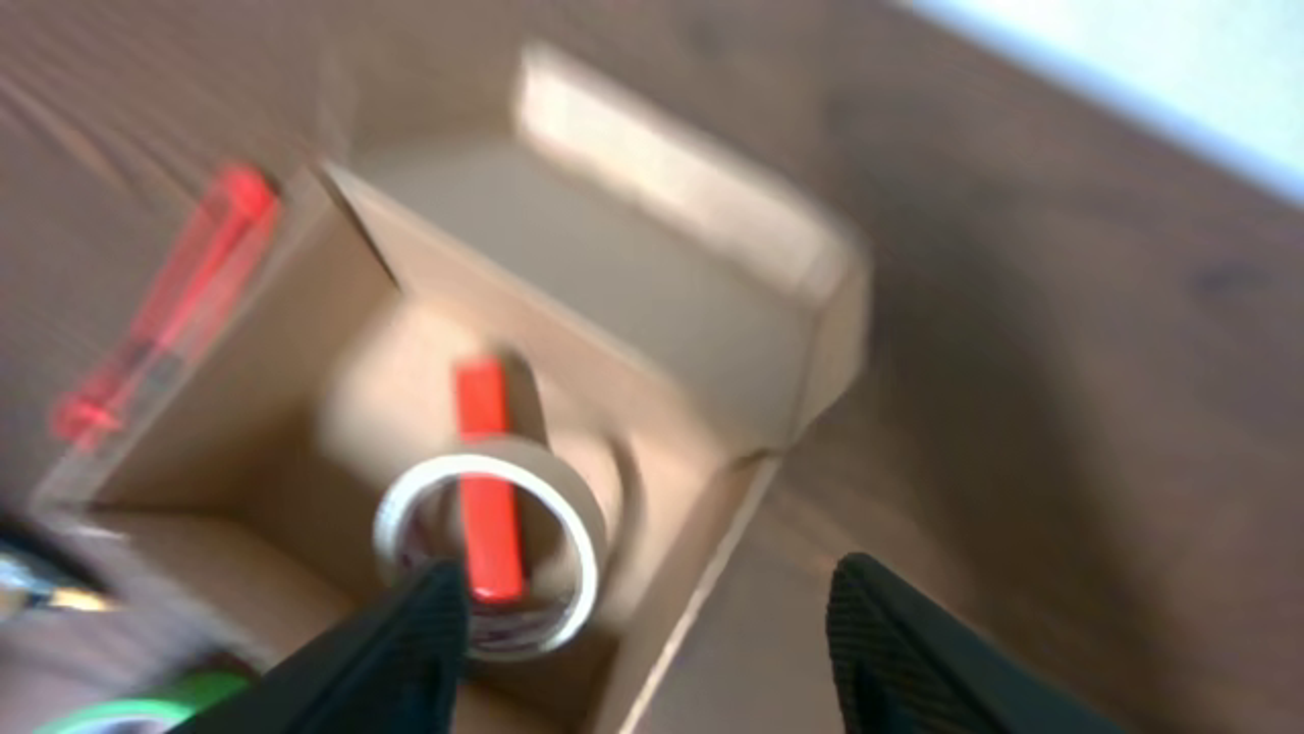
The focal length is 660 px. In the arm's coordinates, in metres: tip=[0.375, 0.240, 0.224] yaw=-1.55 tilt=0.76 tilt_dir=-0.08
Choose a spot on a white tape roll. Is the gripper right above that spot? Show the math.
White tape roll: pixel (514, 465)
Where the gripper would land: (601, 591)
Gap right in the image ≈ -0.035 m
Gap up in the image ≈ 0.045 m
Image right, in the arm's axes = (cos(yaw), sin(yaw)) = (cos(-1.55), sin(-1.55)) = (0.021, -1.000)
Image up, in the arm's axes = (-sin(yaw), cos(yaw)) = (1.000, 0.021)
Move = gap right · image right + gap up · image up = -0.035 · (0.021, -1.000) + 0.045 · (1.000, 0.021) = (0.044, 0.036) m
New position = tip + move = (0.375, 0.240) + (0.044, 0.036) = (0.419, 0.276) m
Distance to move = √(0.044² + 0.036²) = 0.057 m
Lined up (within 0.02 m)? 0.057 ≥ 0.02, so no
